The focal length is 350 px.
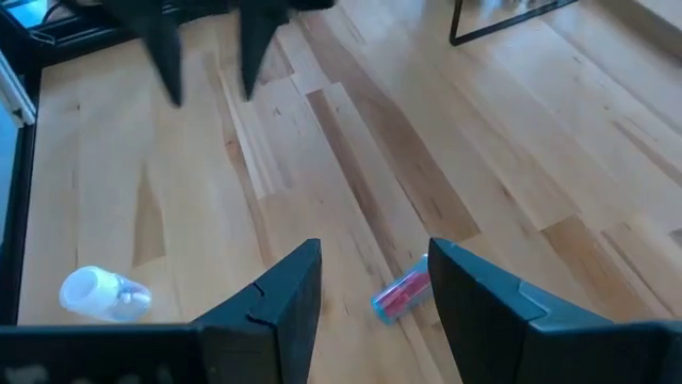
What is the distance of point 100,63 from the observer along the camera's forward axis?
46.7cm

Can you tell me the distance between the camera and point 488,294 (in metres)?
0.071

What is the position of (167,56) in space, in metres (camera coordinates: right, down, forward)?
(-0.124, -0.094, 0.236)

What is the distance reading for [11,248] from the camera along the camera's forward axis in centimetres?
33.6

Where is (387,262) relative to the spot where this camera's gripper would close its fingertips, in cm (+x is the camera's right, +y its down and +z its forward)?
(2.3, 4.2, 18.6)

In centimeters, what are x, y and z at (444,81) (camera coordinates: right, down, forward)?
(11.0, -12.5, 39.1)

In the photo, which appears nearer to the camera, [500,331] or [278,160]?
[500,331]

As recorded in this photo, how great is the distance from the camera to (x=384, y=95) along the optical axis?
39.0 cm

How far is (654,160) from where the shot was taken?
1.047ft

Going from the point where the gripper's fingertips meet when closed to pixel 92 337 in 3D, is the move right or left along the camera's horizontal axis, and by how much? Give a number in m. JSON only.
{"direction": "left", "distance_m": 0.036}

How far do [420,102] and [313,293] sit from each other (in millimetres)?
328

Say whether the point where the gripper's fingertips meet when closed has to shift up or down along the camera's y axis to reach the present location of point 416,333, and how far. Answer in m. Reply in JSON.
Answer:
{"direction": "down", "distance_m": 0.090}

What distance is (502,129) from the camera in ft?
1.154

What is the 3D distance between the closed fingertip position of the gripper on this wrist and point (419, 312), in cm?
18.7

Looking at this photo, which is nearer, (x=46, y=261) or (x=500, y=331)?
(x=500, y=331)

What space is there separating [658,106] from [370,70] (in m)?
0.301

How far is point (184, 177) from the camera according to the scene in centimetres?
35.8

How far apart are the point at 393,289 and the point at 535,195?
159 millimetres

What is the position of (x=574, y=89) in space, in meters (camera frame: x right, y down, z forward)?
(0.244, -0.111, 0.370)

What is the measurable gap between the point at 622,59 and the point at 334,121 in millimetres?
332

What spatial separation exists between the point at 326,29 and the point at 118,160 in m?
0.299

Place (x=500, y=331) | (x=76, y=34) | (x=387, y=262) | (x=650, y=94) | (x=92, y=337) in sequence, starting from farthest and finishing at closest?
1. (x=76, y=34)
2. (x=650, y=94)
3. (x=387, y=262)
4. (x=500, y=331)
5. (x=92, y=337)

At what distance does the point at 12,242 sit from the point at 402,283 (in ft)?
1.251

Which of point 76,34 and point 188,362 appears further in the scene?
point 76,34

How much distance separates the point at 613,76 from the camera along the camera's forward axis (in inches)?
14.72

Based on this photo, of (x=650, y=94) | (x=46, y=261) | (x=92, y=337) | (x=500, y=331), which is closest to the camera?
(x=92, y=337)

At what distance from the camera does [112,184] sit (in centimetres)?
36.3
